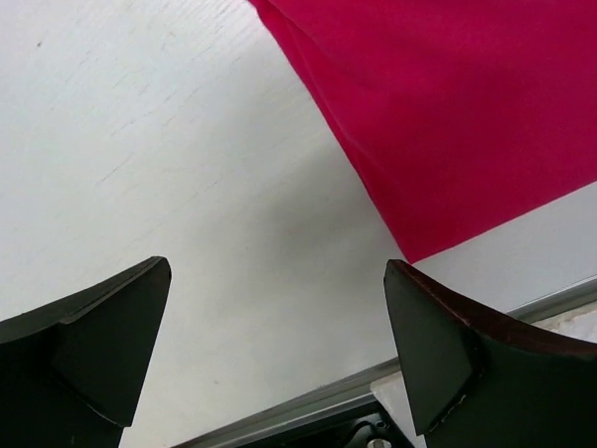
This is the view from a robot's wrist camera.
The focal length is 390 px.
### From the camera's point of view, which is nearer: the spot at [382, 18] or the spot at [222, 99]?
spot at [382, 18]

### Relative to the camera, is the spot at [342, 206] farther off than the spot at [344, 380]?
Nope

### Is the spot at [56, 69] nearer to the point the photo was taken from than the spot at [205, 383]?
Yep

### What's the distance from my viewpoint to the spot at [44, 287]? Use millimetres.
286

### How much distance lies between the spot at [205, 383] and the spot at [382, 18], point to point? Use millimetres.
290

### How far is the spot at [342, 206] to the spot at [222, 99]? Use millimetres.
90

